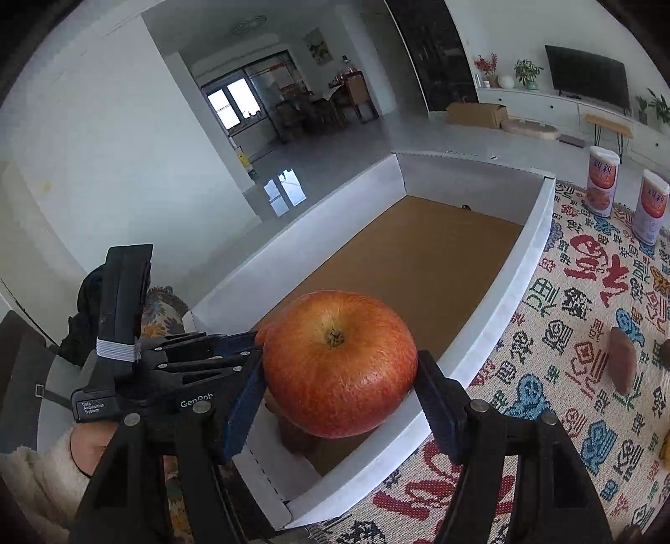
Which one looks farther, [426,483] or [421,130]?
[421,130]

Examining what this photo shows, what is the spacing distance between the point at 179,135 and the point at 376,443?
1.927 meters

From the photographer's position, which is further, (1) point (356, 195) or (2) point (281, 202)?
(2) point (281, 202)

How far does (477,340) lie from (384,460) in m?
0.101

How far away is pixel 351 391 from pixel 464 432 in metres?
0.041

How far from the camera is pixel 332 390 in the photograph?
86 mm

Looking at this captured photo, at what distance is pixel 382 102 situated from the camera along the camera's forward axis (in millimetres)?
3311

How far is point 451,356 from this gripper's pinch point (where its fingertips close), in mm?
79

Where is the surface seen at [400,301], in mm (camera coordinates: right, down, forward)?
(78, 17, 321)

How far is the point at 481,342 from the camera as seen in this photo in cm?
16.2

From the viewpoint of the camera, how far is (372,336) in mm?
96

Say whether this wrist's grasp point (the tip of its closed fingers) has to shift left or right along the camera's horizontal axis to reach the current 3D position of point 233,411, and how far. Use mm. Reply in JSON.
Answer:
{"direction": "left", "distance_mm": 34}

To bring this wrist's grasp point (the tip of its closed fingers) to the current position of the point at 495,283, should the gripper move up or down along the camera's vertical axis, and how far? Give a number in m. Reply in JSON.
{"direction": "up", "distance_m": 0.040}

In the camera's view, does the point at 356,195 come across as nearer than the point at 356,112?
Yes

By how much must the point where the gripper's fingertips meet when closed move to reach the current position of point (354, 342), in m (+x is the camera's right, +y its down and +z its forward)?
(0.005, -0.016, -0.035)

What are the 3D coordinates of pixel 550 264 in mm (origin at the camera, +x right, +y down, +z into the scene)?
(291, -33, 265)

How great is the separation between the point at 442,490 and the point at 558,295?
0.846 ft

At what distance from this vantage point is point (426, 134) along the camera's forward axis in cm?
226.4

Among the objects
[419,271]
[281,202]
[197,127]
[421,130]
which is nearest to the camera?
[419,271]

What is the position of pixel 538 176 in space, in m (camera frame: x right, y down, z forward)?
(0.273, -0.153, 0.249)

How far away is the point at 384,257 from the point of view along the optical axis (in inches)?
15.22

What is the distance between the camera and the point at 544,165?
1.261 meters

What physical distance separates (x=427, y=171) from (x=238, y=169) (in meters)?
3.023

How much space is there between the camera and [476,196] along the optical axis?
36.5 centimetres

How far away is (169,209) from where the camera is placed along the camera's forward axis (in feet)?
4.803

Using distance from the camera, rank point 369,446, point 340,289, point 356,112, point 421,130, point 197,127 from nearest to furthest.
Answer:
1. point 369,446
2. point 340,289
3. point 197,127
4. point 421,130
5. point 356,112

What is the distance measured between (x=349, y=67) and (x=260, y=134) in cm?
220.4
